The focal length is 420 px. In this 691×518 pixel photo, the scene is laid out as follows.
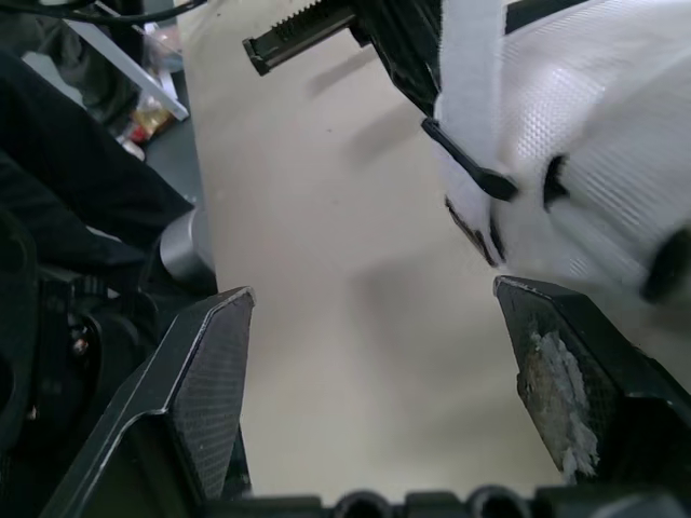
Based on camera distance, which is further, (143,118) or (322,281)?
(143,118)

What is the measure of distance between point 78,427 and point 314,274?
0.520 feet

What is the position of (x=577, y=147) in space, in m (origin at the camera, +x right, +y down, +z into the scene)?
(0.041, -0.020, 0.073)

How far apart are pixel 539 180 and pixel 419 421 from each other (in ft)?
0.290

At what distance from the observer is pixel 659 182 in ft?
0.201

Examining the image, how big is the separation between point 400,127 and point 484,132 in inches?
3.87

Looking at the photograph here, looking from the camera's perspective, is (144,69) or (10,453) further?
(144,69)

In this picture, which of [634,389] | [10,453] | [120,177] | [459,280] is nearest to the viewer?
[634,389]

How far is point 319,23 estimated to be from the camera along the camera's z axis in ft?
0.534

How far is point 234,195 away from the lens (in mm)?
211

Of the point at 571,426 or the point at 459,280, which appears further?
the point at 459,280

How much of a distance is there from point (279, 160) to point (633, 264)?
0.167 m

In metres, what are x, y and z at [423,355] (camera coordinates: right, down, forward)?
(0.026, 0.032, 0.144)

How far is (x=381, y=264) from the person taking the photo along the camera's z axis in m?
0.163

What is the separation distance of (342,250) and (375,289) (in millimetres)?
23

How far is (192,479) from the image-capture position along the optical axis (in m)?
0.064

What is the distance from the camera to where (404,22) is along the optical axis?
0.427 ft

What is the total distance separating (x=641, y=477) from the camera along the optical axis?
6.1 cm

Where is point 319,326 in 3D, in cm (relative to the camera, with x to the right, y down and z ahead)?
(-1.1, 2.5, 16.5)

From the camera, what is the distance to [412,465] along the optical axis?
13.2cm

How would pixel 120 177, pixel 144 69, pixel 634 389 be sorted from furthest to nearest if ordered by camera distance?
pixel 144 69, pixel 120 177, pixel 634 389

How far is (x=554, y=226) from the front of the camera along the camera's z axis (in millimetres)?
82

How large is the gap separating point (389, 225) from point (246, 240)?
7.1 centimetres
